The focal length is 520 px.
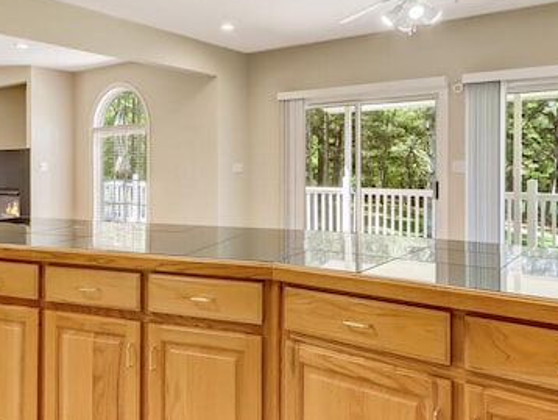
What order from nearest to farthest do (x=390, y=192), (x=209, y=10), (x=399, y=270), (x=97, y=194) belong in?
(x=399, y=270)
(x=209, y=10)
(x=390, y=192)
(x=97, y=194)

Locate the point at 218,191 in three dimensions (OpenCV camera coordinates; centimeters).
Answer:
(-66, -21, 568)

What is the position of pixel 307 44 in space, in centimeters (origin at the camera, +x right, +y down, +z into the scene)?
(30, -177, 548)

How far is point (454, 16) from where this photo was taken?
180 inches

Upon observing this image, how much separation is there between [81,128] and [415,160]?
455cm

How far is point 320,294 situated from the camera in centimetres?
170

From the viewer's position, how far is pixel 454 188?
485 cm

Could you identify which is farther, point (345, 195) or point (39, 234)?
point (345, 195)

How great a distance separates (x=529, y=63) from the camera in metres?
4.42

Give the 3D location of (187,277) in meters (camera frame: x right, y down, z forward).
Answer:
(-0.32, 0.23, 1.85)

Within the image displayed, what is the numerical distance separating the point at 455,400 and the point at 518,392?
0.16 meters

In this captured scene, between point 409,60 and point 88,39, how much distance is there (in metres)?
2.95

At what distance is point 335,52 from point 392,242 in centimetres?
353

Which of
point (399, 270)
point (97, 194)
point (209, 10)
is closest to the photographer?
point (399, 270)

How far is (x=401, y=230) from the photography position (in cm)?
570

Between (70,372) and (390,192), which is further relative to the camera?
(390,192)

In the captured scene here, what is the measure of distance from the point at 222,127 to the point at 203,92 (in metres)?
0.46

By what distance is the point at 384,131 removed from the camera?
5422 millimetres

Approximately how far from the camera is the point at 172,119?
6.09 m

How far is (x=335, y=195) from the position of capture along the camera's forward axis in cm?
565

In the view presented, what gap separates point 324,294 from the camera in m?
1.69

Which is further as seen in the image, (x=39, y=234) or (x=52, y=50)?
(x=52, y=50)

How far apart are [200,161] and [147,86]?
1354mm
